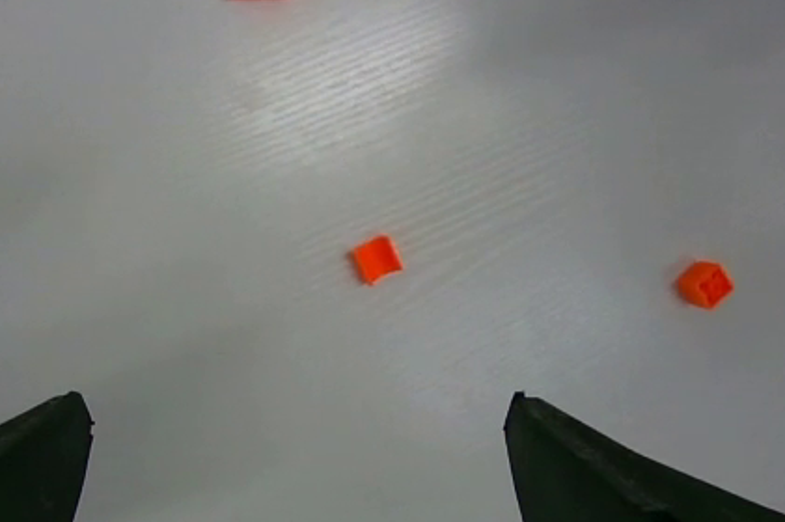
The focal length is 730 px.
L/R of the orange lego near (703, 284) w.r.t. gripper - right
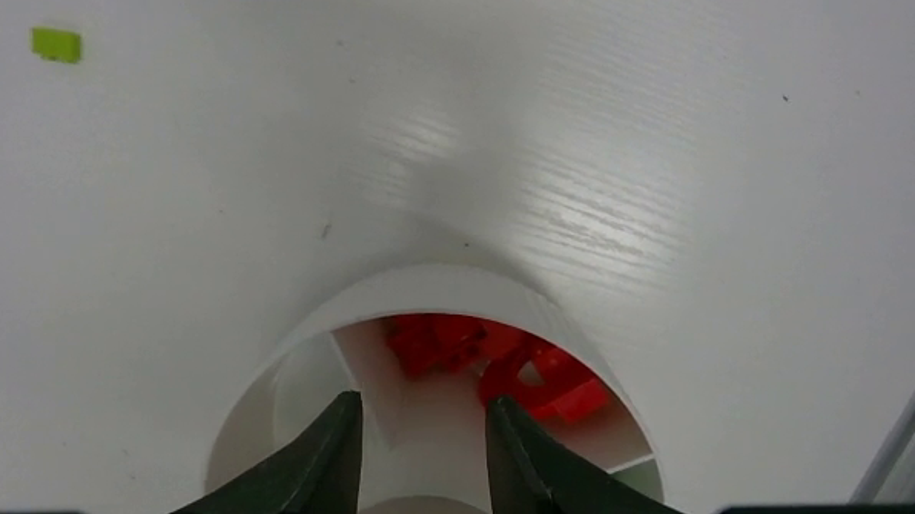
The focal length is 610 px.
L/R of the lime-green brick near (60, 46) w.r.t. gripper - left
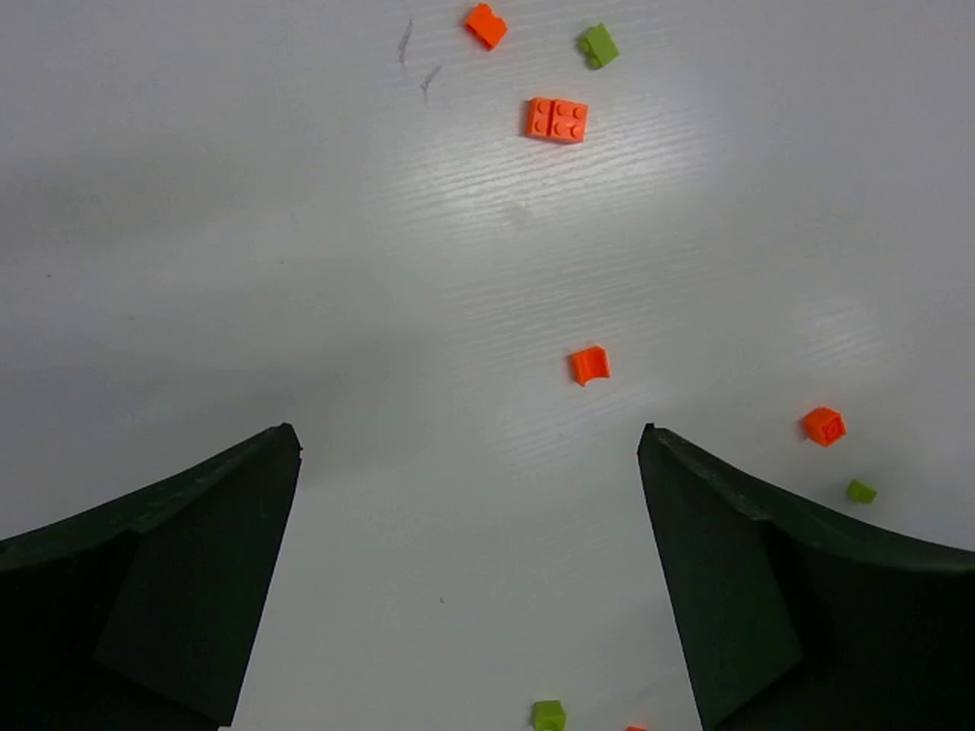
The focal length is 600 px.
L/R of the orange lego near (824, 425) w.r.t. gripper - right
